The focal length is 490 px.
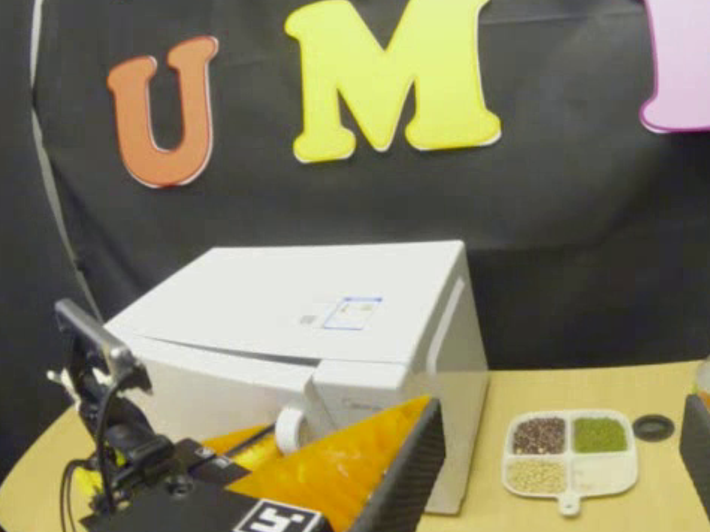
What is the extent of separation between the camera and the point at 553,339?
29.89 inches

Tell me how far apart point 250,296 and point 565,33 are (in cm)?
58.9

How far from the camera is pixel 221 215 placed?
92.3 centimetres

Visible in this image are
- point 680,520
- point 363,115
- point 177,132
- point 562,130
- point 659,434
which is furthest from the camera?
point 177,132

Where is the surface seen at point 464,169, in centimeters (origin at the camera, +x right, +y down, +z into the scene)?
(16.5, -16.8, 71.0)

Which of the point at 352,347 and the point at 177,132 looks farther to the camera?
the point at 177,132

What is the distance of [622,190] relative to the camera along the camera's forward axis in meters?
0.606

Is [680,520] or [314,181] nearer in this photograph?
[680,520]

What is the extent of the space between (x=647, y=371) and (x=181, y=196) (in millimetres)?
928

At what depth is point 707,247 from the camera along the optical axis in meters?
0.578

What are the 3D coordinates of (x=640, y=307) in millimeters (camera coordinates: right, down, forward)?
(450, 85, 667)

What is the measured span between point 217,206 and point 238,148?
14.0 cm

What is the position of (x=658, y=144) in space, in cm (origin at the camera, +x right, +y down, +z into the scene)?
(42.2, -19.8, 55.7)

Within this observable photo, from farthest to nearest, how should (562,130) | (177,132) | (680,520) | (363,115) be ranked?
(177,132)
(363,115)
(562,130)
(680,520)

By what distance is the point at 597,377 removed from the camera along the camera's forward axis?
0.626 m

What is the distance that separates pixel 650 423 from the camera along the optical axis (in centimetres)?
49.4

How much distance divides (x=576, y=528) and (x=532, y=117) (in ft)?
2.039

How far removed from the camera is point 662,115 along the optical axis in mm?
536

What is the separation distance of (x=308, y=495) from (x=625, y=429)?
549 mm

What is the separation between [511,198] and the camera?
0.692 meters

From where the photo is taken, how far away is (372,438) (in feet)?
0.419

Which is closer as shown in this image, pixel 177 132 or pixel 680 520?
pixel 680 520

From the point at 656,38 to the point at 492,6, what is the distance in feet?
0.831
